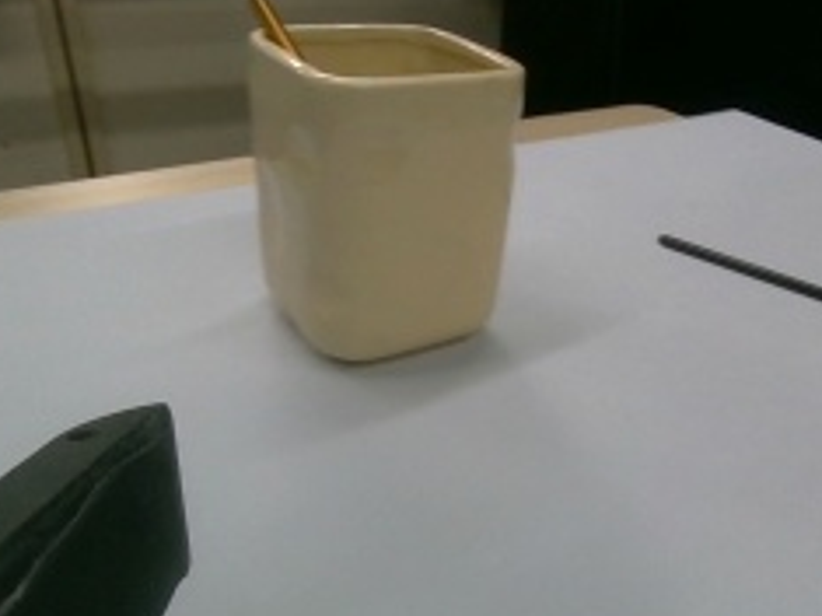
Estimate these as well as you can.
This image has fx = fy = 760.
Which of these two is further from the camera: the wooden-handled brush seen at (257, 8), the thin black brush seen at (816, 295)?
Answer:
The thin black brush.
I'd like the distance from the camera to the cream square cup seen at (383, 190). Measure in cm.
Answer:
Approx. 25.4 cm.
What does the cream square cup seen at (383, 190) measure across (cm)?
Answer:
Approx. 9.5 cm.
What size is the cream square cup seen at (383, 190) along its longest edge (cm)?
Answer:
Approx. 13.4 cm.
